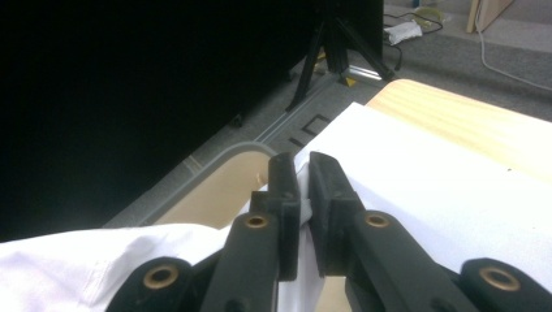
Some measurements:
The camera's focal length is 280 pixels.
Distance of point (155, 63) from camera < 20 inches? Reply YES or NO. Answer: NO.
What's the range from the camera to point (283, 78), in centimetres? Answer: 163.1 centimetres.
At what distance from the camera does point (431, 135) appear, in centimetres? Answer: 33.7 centimetres.
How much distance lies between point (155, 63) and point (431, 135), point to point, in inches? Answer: 38.2 inches.
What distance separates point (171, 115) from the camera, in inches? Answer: 45.8 inches.
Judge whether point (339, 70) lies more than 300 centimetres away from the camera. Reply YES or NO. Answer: NO.
